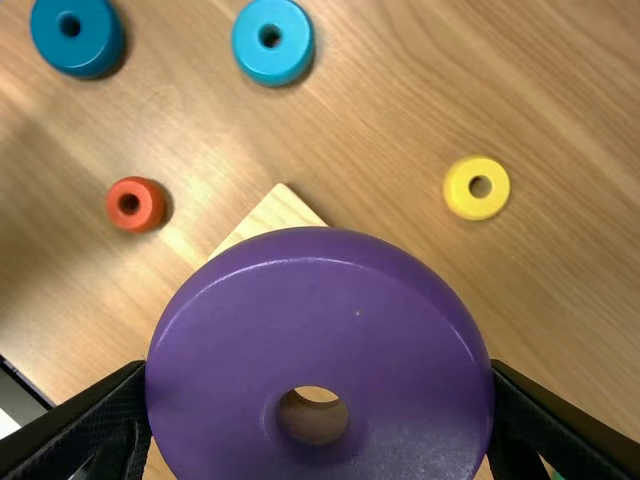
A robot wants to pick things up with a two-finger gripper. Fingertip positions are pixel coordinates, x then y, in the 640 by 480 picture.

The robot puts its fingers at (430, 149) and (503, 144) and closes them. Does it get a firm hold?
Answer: No

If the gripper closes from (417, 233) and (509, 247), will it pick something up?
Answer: No

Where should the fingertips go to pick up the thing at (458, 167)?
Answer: [[467, 144], [476, 233]]

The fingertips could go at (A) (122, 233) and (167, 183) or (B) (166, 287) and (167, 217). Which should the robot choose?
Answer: A

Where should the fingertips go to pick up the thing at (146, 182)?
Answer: [[139, 164], [140, 243]]

